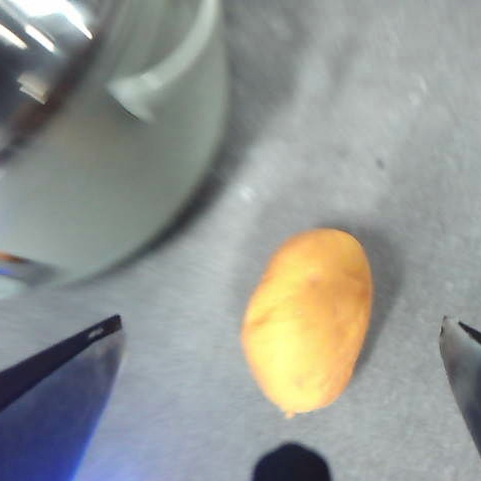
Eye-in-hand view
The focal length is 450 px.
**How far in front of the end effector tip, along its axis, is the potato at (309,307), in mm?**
69

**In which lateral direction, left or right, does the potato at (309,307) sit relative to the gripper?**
right

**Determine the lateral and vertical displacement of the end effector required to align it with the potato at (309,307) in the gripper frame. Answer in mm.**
right 12, then down 33

